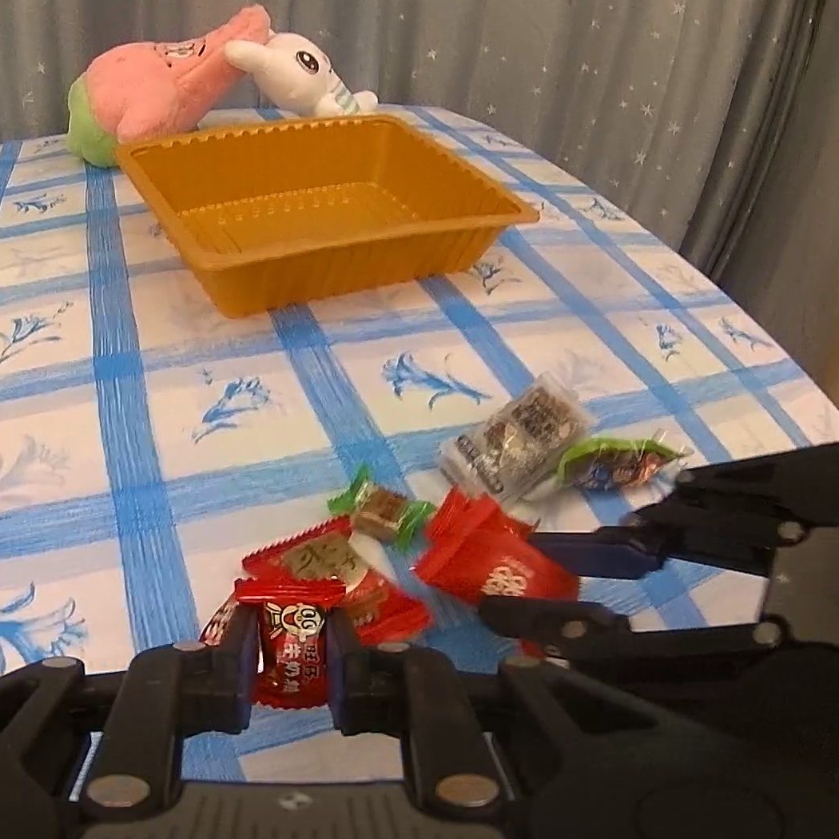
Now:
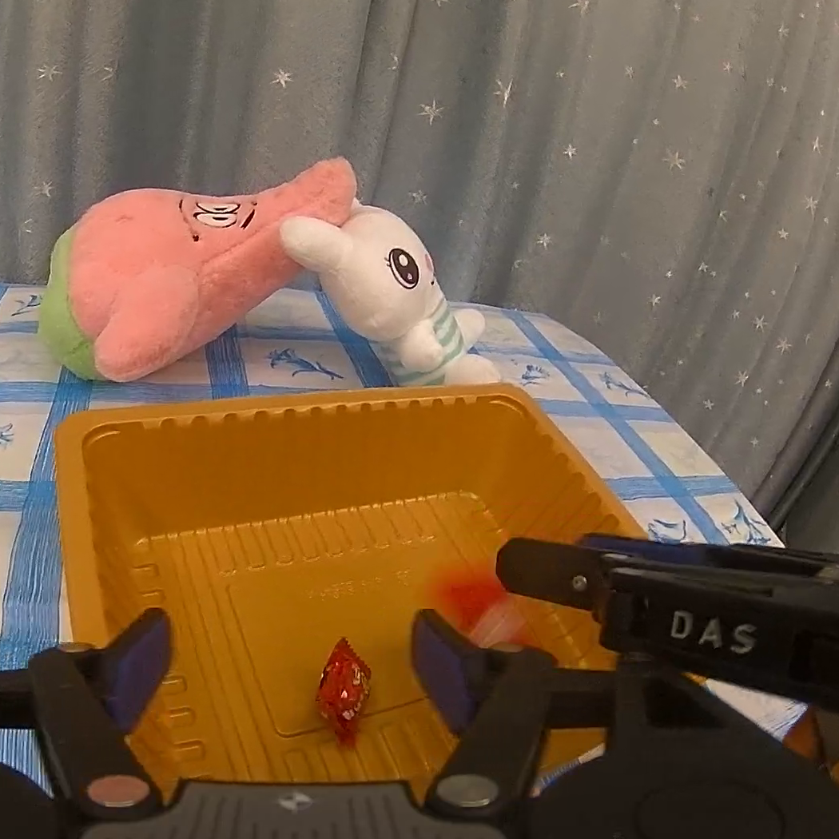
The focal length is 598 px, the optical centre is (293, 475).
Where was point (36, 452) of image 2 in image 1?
[86, 200]
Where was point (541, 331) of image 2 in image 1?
[435, 115]
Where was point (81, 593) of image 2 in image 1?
[149, 195]
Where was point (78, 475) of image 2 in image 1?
[134, 163]
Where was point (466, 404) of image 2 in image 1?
[355, 125]
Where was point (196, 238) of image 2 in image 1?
[169, 65]
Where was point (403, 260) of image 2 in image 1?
[306, 57]
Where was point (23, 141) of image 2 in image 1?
[19, 37]
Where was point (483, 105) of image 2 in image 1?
out of view
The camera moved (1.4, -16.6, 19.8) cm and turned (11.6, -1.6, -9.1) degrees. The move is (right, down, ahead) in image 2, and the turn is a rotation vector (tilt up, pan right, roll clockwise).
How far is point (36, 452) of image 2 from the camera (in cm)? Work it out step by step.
Match in image 1: (86, 200)
Lens distortion: too large to triangulate
Depth by eye ≈ 34.8 cm
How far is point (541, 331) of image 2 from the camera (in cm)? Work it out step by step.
Match in image 1: (435, 115)
Lens distortion: too large to triangulate
Depth by eye ≈ 64.0 cm
